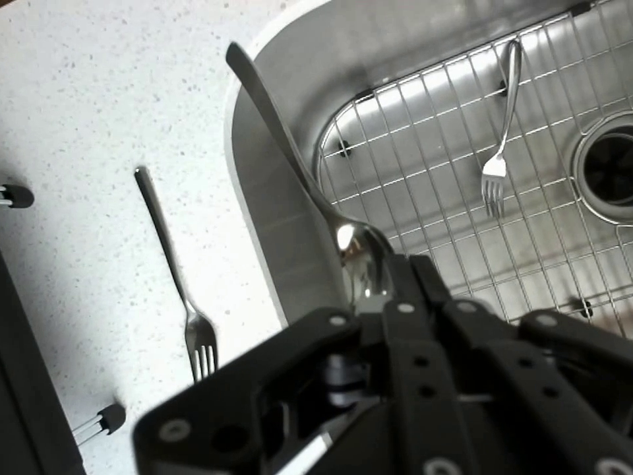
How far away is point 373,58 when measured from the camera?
0.512m

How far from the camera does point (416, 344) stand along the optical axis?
0.104 m

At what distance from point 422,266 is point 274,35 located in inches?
10.41

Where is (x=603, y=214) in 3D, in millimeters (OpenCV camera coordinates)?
(308, -24, 519)

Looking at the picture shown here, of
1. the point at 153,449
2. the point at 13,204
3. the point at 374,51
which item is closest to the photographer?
the point at 153,449

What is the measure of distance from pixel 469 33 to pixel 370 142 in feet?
0.499

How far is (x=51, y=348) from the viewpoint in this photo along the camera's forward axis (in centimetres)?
40.4

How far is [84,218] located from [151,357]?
0.125 meters

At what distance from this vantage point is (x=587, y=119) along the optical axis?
0.514 meters

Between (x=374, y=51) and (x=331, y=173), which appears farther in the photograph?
(x=331, y=173)

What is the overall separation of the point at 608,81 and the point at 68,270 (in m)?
0.553

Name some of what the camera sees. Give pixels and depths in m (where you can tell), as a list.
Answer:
- metal sink (281, 231): 0.427 m
- wire grid (440, 198)
- speckled counter (91, 86): 0.381 m
- fork (173, 267): 0.377 m
- spoon (318, 198)
- drain (621, 165): 0.522 m

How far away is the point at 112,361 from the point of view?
39.3 cm

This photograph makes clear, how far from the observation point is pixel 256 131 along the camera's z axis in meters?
0.405

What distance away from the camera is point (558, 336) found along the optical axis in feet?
0.375

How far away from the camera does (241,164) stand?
375mm

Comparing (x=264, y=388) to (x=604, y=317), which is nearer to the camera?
(x=264, y=388)

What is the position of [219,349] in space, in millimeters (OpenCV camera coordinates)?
(-75, 87, 374)
